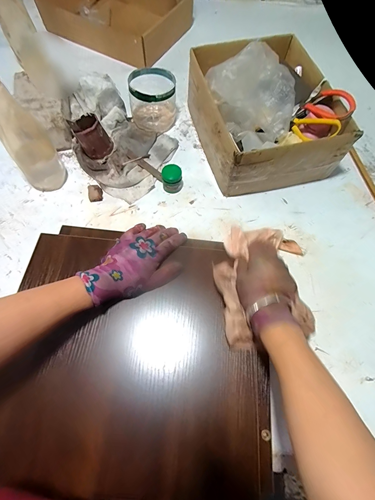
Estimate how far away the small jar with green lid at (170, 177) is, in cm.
52.4
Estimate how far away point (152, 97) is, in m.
0.53
